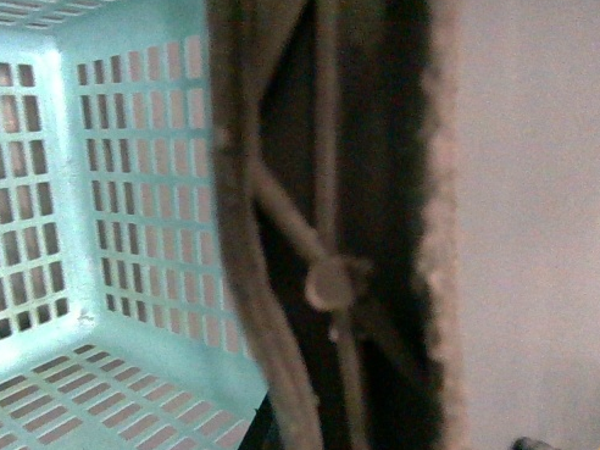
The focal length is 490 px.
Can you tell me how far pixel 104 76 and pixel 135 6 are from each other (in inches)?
2.01

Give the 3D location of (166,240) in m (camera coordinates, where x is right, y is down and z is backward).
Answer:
(-0.082, 0.010, -0.295)

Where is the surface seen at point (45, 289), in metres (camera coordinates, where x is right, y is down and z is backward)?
(-0.169, 0.043, -0.313)

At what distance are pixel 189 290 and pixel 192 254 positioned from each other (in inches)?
1.00

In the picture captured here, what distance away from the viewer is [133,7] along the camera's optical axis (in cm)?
26.0

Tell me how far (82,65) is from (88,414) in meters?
0.207

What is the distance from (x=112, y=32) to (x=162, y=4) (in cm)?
4.2

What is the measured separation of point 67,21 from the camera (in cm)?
28.2

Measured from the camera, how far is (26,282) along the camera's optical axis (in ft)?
0.995

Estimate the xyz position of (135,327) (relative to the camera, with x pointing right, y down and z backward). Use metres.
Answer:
(-0.111, 0.070, -0.322)

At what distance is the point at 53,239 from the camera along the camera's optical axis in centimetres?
31.3

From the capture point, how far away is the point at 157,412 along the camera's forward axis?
27.0cm

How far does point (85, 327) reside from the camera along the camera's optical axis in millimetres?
333

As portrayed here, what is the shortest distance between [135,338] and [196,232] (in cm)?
9.6

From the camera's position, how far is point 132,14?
0.859 ft

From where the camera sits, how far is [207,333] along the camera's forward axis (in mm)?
297

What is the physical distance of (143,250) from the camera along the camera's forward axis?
30.6cm

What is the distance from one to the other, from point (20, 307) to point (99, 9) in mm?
189
